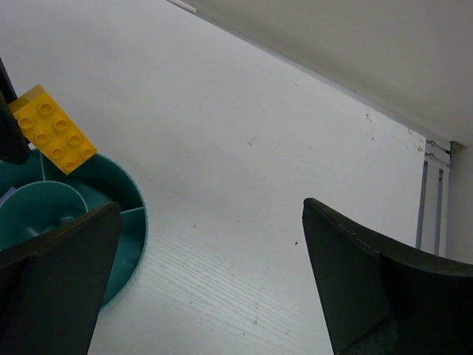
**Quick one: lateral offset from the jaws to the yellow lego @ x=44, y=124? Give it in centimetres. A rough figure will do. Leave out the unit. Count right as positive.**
-12

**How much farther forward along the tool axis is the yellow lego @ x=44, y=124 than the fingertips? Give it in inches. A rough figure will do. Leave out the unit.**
3

